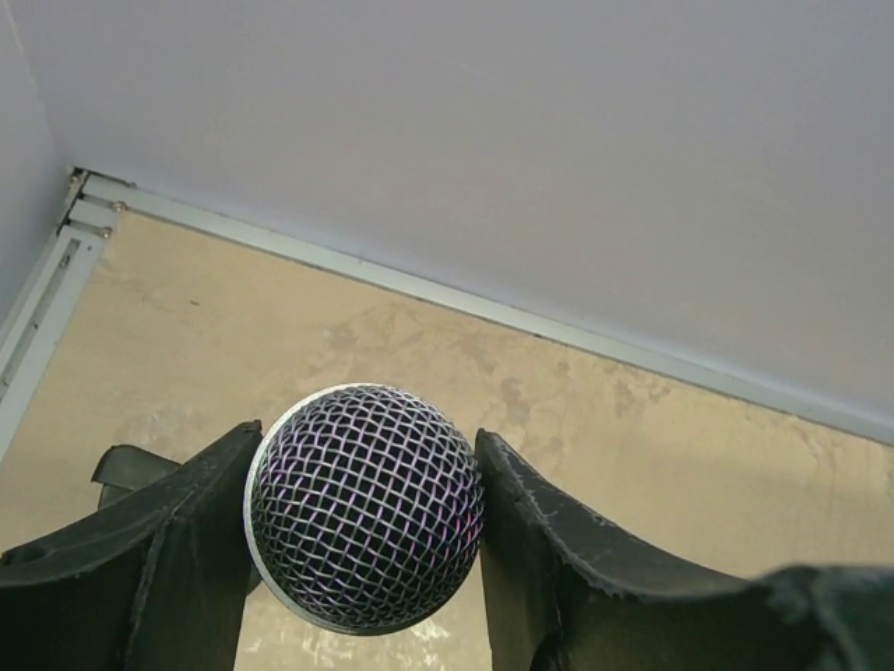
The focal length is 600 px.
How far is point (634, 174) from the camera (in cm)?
43.7
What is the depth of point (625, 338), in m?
0.639
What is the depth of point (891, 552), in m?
0.634
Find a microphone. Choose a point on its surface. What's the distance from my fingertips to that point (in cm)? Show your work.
Where the fingertips would meet: pixel (370, 439), depth ≈ 14.8 cm
Microphone: pixel (365, 512), depth ≈ 11.2 cm
Ahead = object depth - fingertip depth = 11.2 - 14.8 = -3.6 cm
Right of the fingertips ≈ 0.1 cm
Down from the fingertips ≈ 0.8 cm
Total distance = √(ahead² + right² + down²) = √((-3.6)² + 0.1² + 0.8²) = 3.7 cm
